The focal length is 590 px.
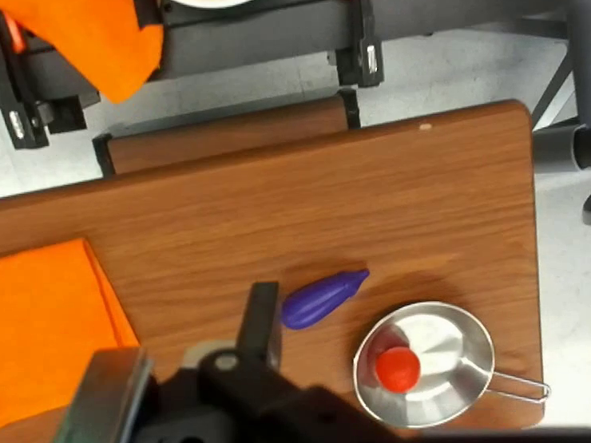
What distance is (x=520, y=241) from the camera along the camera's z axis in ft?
1.769

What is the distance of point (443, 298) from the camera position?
0.554 m

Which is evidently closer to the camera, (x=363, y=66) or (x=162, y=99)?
(x=363, y=66)

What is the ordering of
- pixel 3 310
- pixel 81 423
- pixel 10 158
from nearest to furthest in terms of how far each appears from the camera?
pixel 81 423, pixel 3 310, pixel 10 158

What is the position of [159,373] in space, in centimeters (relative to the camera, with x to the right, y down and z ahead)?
(-12.5, 14.1, 55.0)

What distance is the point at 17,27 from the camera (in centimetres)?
44.5

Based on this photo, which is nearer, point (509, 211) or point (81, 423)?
point (81, 423)

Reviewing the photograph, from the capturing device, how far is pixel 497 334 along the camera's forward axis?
57.2cm

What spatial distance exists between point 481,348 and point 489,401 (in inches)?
2.97

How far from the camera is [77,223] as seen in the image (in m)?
0.500

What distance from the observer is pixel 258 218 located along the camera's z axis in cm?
51.2

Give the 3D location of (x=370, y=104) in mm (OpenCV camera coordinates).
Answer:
(162, -251, 1262)

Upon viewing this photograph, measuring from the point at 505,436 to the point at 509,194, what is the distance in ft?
1.513

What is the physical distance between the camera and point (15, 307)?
1.659 ft

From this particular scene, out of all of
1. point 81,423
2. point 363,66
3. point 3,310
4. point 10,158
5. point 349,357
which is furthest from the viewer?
point 10,158

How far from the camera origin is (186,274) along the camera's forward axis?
0.522 meters

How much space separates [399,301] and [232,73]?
774 mm

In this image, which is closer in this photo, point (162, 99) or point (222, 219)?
point (222, 219)

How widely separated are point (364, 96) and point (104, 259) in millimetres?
858

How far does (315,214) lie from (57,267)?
0.218m

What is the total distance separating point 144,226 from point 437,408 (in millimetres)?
336

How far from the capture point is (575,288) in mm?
1426

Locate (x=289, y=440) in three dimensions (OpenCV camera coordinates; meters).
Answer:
(-0.001, 0.033, 0.088)
